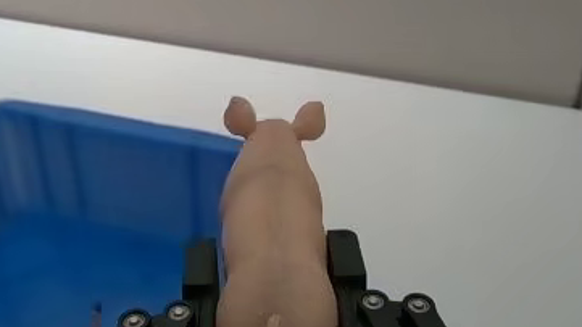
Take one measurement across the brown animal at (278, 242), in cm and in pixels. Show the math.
Actual size ≈ 2.5 cm
Edges: (223, 242), (324, 242)
Size in pixels = 324 − 223 = 101 px
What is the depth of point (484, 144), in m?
0.444
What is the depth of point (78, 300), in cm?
31.7
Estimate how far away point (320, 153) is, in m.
0.437
